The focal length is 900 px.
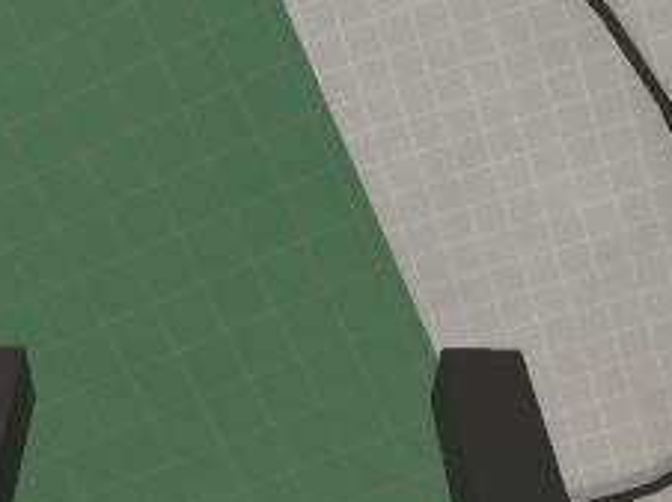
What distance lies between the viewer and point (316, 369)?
237mm

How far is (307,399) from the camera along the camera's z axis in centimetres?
23.9

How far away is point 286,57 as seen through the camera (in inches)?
8.54

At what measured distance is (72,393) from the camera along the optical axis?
236 mm

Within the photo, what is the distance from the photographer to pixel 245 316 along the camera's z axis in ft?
0.764

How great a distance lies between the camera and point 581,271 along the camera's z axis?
234 mm
